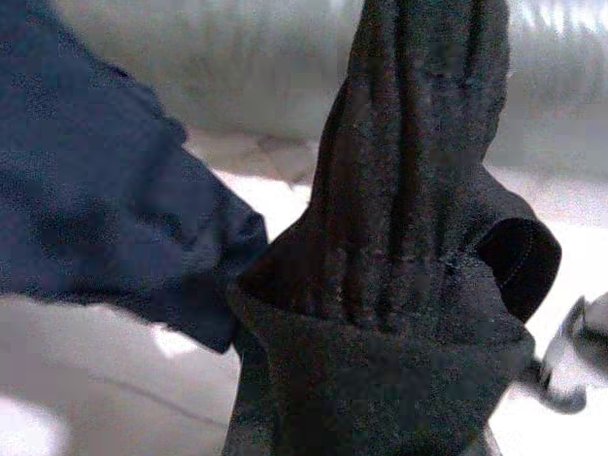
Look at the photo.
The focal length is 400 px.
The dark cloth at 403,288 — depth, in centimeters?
6.0 centimeters
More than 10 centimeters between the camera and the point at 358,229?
No
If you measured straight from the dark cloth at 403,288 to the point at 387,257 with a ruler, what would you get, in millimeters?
5 millimeters
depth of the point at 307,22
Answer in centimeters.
55.2 centimeters
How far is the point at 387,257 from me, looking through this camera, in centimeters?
6.0 centimeters
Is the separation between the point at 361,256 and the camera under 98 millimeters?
Yes
